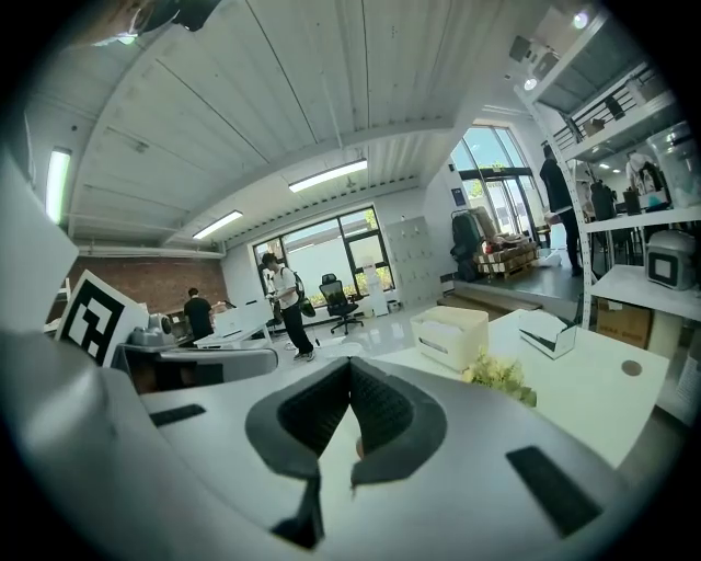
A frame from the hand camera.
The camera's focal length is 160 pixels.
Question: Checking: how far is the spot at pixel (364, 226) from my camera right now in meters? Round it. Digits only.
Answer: 4.0

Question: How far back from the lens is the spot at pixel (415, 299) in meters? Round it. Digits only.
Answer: 3.2

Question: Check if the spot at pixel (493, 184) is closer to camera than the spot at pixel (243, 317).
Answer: no

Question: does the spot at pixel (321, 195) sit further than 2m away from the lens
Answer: yes

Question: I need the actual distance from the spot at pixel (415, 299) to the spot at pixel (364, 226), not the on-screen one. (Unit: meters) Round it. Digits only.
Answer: 2.1

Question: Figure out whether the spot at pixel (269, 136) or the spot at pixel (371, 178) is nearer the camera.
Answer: spot at pixel (269, 136)

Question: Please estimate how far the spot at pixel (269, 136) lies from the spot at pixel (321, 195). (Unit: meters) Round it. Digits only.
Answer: 1.9

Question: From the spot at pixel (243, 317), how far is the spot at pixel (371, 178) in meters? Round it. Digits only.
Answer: 3.4

